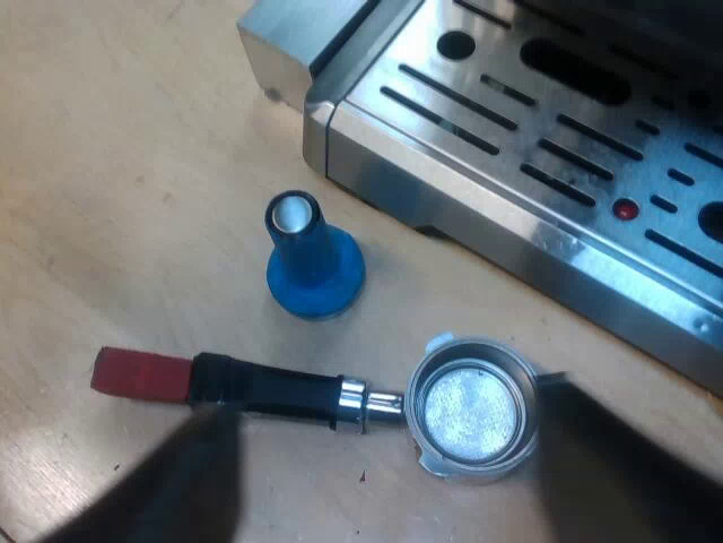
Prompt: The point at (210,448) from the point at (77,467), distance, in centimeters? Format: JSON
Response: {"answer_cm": 26.4}

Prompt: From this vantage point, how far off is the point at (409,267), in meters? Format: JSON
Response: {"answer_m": 0.361}

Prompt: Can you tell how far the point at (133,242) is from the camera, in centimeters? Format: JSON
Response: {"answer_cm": 38.3}

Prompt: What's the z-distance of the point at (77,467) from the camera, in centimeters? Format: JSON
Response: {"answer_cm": 33.8}

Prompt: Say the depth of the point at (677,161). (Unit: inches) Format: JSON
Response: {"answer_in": 12.1}

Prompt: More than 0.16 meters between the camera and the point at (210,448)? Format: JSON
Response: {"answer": false}

